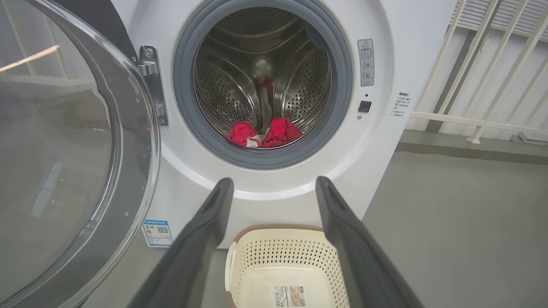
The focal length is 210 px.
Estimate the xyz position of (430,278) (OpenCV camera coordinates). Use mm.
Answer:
(487, 352, 633)

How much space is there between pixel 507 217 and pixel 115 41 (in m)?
1.52

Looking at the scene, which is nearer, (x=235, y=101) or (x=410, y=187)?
(x=235, y=101)

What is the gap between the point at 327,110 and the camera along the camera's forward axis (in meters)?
0.45

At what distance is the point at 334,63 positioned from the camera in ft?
1.25

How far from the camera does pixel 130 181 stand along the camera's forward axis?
0.29 meters

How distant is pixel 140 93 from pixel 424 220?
105.1 centimetres

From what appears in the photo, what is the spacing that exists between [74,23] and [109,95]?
0.09 meters

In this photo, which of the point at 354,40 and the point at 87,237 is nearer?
the point at 87,237

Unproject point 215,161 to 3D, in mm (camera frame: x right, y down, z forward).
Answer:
(-135, -11, 475)

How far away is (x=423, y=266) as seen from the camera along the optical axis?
2.197 ft

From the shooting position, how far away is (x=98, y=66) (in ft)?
0.72

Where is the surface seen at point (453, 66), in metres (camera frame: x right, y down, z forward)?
(1.169, -0.652, 1.300)

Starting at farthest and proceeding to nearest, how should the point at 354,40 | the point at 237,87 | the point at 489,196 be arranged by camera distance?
the point at 489,196 → the point at 237,87 → the point at 354,40

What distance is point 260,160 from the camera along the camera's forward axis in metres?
0.48

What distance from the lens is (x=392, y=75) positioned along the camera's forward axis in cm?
37.8

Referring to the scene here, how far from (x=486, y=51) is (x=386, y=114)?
147.3 centimetres

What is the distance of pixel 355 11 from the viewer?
334 millimetres

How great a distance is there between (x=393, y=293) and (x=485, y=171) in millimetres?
1798

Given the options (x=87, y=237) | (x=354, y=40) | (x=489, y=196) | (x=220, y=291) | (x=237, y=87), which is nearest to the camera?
(x=87, y=237)

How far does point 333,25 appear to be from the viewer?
342mm

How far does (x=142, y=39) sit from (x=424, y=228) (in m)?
1.06

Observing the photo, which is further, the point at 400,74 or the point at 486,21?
the point at 486,21
